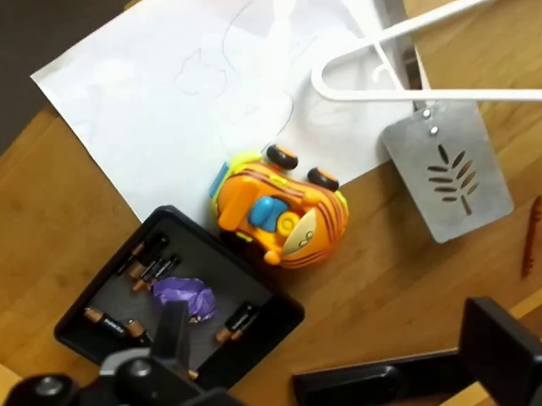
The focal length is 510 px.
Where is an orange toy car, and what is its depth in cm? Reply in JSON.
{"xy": [287, 213], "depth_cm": 42.2}
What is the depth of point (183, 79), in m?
0.414
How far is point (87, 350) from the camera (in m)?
0.476
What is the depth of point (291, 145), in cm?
44.4
